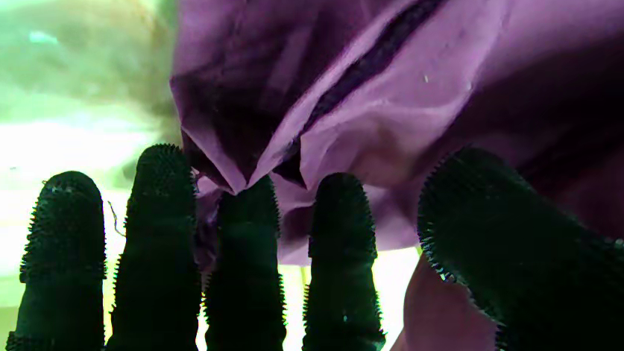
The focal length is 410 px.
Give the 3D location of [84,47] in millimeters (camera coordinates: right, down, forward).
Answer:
(-50, -29, 85)

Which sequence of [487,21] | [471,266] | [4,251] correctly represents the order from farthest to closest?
[4,251] > [487,21] > [471,266]

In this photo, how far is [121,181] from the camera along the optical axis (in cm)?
15.4

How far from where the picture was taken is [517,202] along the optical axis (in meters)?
0.07

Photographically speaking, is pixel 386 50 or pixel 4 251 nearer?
pixel 386 50

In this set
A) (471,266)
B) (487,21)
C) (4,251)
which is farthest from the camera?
(4,251)

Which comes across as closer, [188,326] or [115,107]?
[188,326]

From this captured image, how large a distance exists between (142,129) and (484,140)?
106 mm

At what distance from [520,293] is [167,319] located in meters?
0.07

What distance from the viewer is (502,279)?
0.227 ft

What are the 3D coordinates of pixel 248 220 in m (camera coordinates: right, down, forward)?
(-0.017, 0.012, 0.104)

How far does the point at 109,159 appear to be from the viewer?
13.5 centimetres

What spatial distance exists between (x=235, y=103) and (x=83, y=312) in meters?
0.06

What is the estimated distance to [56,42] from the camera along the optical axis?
0.08m

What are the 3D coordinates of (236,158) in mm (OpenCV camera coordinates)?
(-20, -4, 106)

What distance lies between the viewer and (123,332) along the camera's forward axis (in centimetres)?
8.2

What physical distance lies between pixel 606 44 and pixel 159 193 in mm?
114

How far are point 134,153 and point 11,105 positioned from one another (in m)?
0.05

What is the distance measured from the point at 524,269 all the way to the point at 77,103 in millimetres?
106

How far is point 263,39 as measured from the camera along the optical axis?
93 millimetres

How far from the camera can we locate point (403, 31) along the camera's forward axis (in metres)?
0.09

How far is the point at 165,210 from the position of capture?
8.7 centimetres
